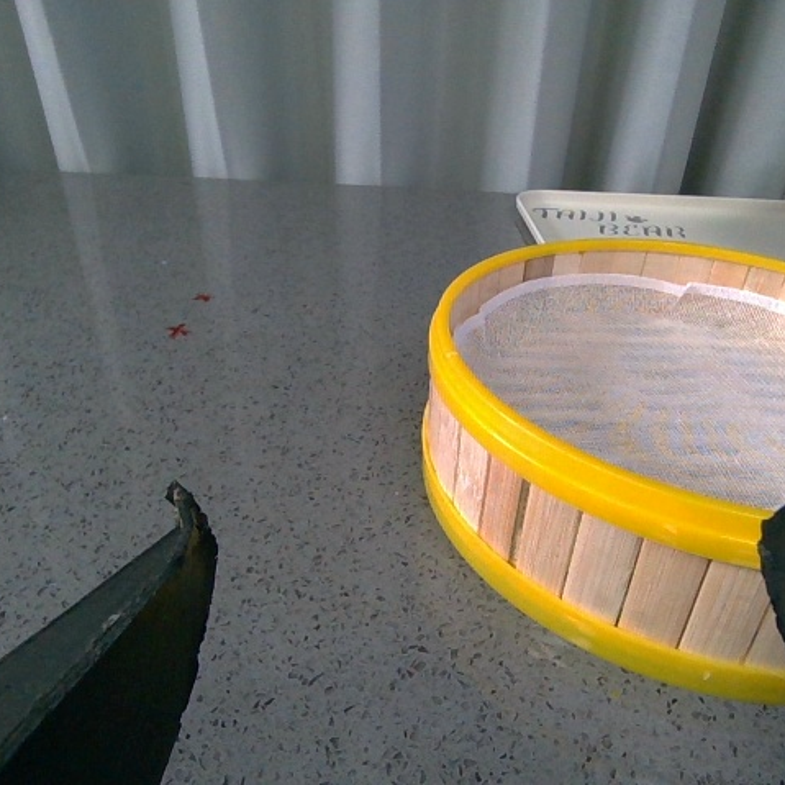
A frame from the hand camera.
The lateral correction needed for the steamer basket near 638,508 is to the right.
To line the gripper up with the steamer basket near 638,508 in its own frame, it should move 4.9 cm to the right and 4.3 cm down.
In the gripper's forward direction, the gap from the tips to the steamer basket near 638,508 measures 6.0 cm.
